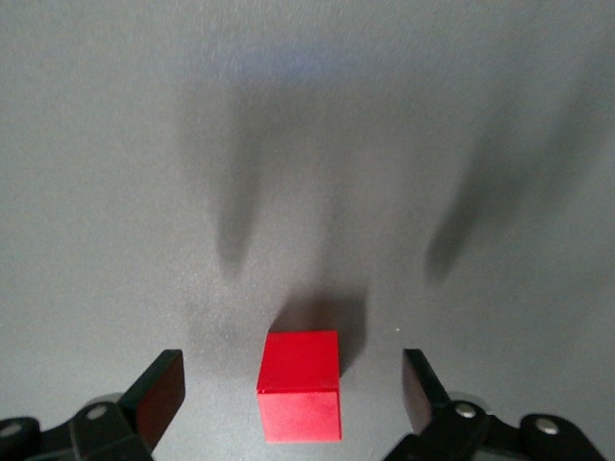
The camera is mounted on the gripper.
Determine whether the red cube is narrower than 2 centimeters.
A. Yes B. No
B.
